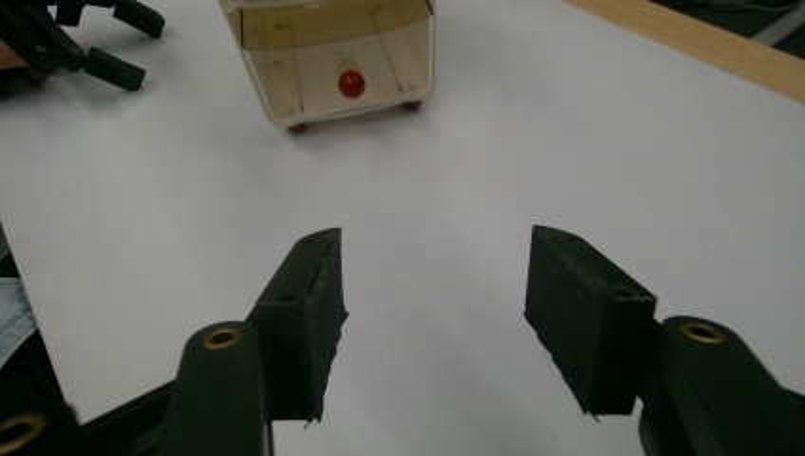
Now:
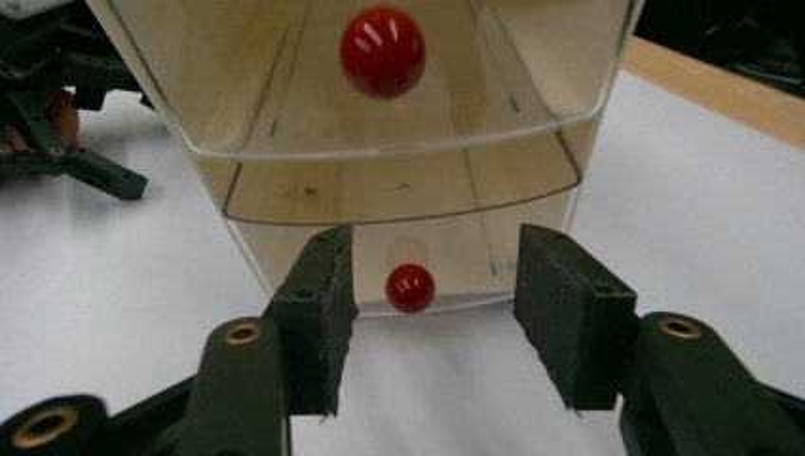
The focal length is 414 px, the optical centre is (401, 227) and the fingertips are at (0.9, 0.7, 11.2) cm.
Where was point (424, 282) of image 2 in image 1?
[359, 79]
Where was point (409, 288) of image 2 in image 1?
[351, 83]
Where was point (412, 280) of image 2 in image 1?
[352, 77]
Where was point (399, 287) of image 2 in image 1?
[346, 83]
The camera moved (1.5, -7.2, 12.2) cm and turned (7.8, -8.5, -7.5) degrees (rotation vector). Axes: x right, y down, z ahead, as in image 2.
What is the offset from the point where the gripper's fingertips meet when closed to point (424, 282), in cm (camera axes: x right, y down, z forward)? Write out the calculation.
Match in image 1: (359, 79)
Lens distortion: small
Corrected for the turn = (359, 79) rotated by (-7.8, 8.5, 7.5) degrees = (436, 140)
Shift in y = 140 − 282 = -142 px
Pixels from centre = 140 − 227 = -87 px
Depth = (focal length × move down − pixels from centre × move ahead) / shift = (414 × (-7.2) − (-87) × 12.2) / (-142) = (-2980.8 − (-1061.4)) / (-142) = -1919.4 / (-142) = 13.5 cm
Right of the camera = (x − centre x) × depth / focal length = (424 − 401) × 13.5 / 414 = 0.8 cm
Down from the camera = (y − centre y) × depth / focal length = (282 − 227) × 13.5 / 414 = 1.8 cm
From the fingertips = (right, down, depth) − fingertips = (0.8, 1.8, 13.5) − (0.9, 0.7, 11.2) = (-0.1, 1.1, 2.3) cm
Between the fingers? no
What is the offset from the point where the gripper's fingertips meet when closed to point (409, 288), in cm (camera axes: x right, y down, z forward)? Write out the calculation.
Match in image 1: (351, 83)
Lens distortion: small
Corrected for the turn = (351, 83) rotated by (-7.8, 8.5, 7.5) degrees = (428, 143)
Shift in y = 143 − 288 = -145 px
Pixels from centre = 143 − 227 = -84 px
Depth = (focal length × move down − pixels from centre × move ahead) / shift = (414 × (-7.2) − (-84) × 12.2) / (-145) = (-2980.8 − (-1024.8)) / (-145) = -1956 / (-145) = 13.5 cm
Right of the camera = (x − centre x) × depth / focal length = (409 − 401) × 13.5 / 414 = 0.3 cm
Down from the camera = (y − centre y) × depth / focal length = (288 − 227) × 13.5 / 414 = 2.0 cm
From the fingertips = (right, down, depth) − fingertips = (0.3, 2.0, 13.5) − (0.9, 0.7, 11.2) = (-0.6, 1.3, 2.3) cm
Between the fingers? no
